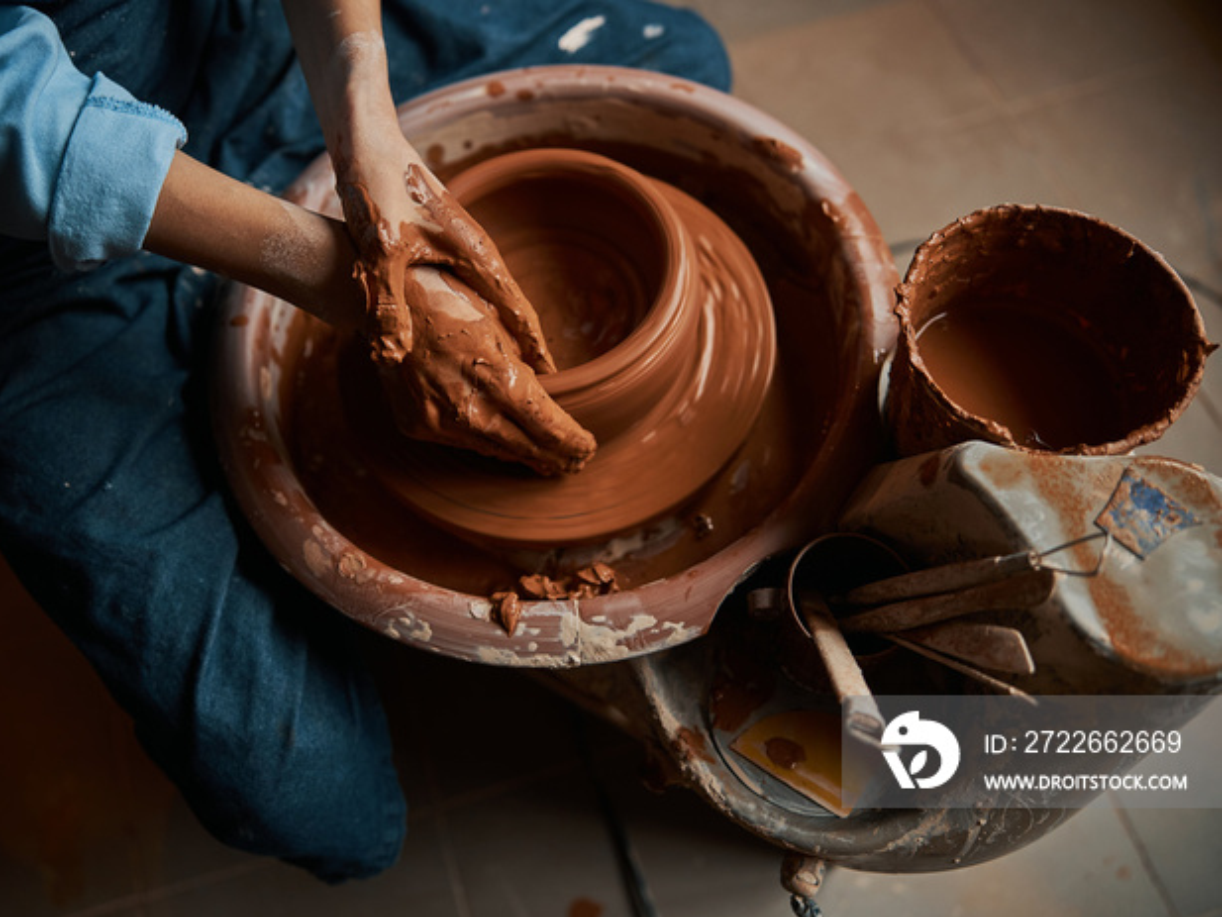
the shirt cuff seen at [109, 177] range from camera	72 cm
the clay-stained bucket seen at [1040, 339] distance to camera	84 cm
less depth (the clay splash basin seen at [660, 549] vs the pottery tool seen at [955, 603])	the pottery tool
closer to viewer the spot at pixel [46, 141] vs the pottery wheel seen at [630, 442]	the spot at pixel [46, 141]
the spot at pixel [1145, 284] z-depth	76 cm
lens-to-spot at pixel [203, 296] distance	96 cm
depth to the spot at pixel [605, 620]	77 cm
